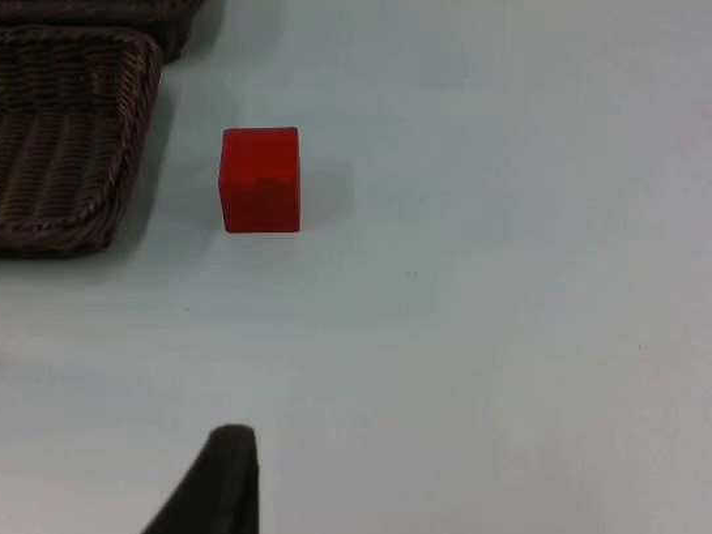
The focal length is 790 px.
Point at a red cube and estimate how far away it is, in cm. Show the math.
Location: (260, 158)
Edges: (258, 128), (260, 231)
Size in the image = sqrt((260 - 258)^2 + (231 - 128)^2) = 103 px
Physical size: about 6.6 cm
Distance from the camera = focal length * physical size / size in the image = 790 * 6.6 / 103 = 50.6 cm
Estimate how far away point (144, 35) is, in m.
0.546
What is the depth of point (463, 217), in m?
0.522
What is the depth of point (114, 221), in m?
0.469
